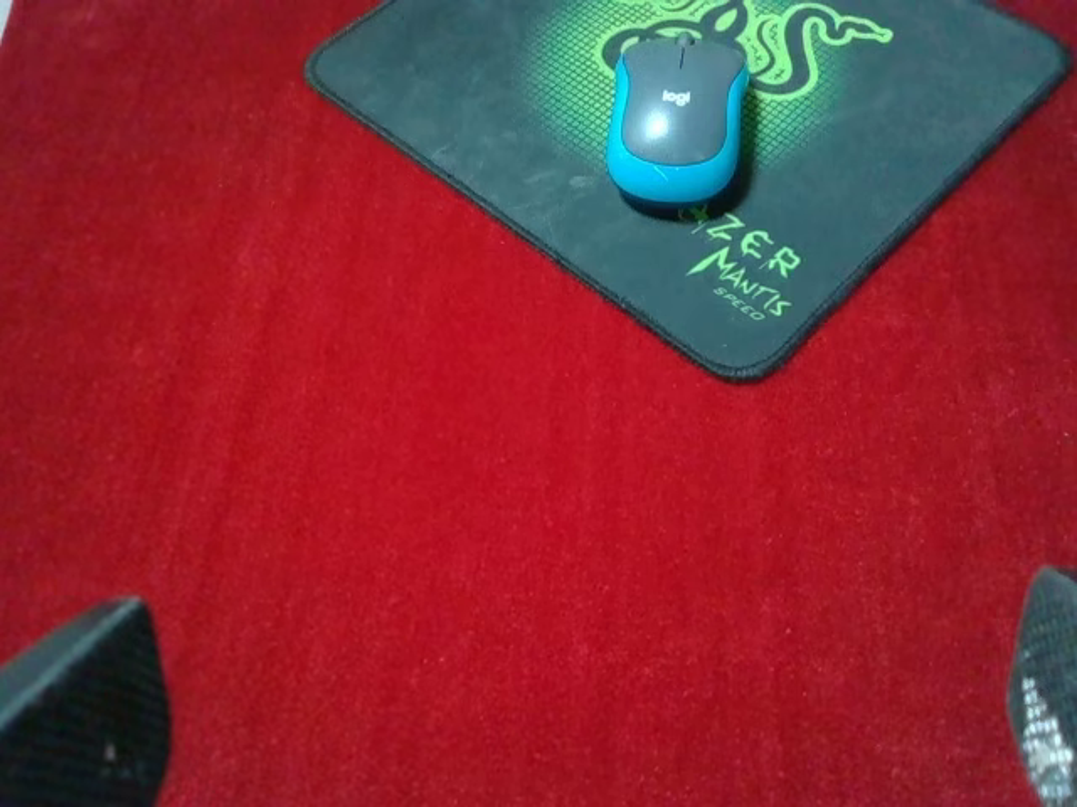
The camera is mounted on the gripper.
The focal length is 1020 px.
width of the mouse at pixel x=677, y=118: 0.055 m
